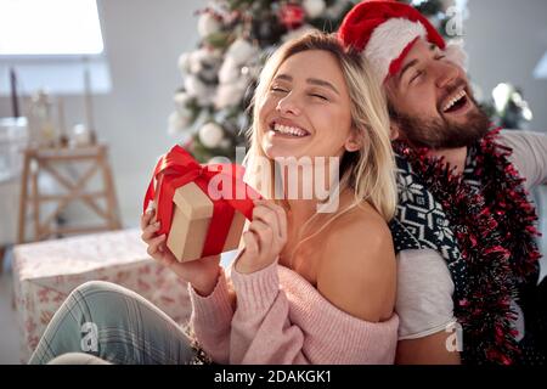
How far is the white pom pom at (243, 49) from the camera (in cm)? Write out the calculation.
Edge pixels: (230, 44), (252, 58)
Physical size ≈ 9.8 cm
Apparent size = √((252 − 230)² + (58 − 44)²) = 26 px
Focal length ≈ 530 px
Depth = focal length × physical size / apparent size = 530 × 9.8 / 26 = 199.8 cm
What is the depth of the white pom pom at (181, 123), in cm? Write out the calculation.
Edge pixels: (177, 110), (177, 133)
Physical size ≈ 10.8 cm
Apparent size = 133 − 110 = 23 px
Depth = focal length × physical size / apparent size = 530 × 10.8 / 23 = 248.9 cm
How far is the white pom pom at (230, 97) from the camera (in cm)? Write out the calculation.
Edge pixels: (214, 96), (243, 96)
Physical size ≈ 11.3 cm
Apparent size = 243 − 214 = 29 px
Depth = focal length × physical size / apparent size = 530 × 11.3 / 29 = 206.5 cm
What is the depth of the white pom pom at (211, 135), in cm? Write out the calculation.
Edge pixels: (211, 122), (211, 148)
Physical size ≈ 10.6 cm
Apparent size = 148 − 122 = 26 px
Depth = focal length × physical size / apparent size = 530 × 10.6 / 26 = 216.1 cm
